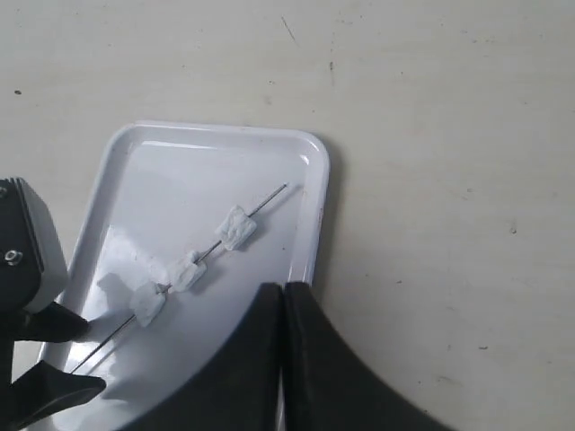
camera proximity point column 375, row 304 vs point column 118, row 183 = point column 375, row 304
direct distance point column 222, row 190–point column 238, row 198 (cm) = 1.6
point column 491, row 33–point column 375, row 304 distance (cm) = 22.1
